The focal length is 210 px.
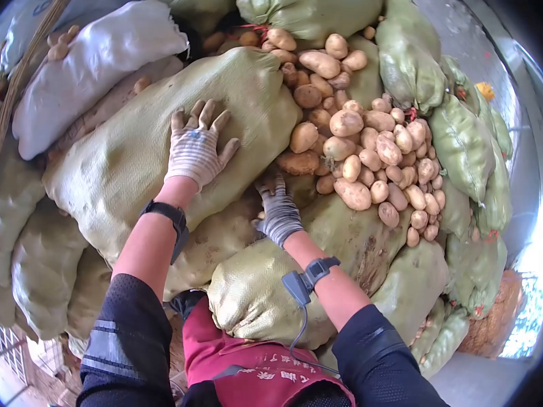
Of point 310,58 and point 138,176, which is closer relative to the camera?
point 138,176

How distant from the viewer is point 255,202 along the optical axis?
19.70 inches

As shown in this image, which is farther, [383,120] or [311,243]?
[383,120]

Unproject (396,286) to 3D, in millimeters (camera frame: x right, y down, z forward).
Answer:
(392, 250, 521)

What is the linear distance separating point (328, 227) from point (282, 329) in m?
0.263

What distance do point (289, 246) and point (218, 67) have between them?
1.310ft

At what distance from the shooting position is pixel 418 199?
0.546 metres

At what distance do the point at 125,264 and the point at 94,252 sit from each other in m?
0.563

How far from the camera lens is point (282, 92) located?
0.446 metres

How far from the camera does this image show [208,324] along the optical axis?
447mm

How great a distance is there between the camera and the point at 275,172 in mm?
494

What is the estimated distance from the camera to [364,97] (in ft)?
1.783

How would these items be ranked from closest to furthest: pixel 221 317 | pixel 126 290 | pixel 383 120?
pixel 126 290 < pixel 221 317 < pixel 383 120

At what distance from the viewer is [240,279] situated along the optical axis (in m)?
0.435

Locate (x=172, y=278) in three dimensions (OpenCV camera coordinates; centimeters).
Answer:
(-26.9, 20.5, 49.9)

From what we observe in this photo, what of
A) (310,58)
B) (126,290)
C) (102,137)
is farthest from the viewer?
(310,58)

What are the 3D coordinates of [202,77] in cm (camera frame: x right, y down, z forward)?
(-13.7, -26.6, 36.0)

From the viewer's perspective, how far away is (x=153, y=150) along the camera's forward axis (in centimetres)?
32.4

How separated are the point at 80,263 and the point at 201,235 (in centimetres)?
52.5

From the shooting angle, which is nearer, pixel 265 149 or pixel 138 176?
pixel 138 176

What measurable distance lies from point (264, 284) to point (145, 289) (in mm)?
297

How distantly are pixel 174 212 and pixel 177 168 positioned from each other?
3.96 inches

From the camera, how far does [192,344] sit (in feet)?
1.241
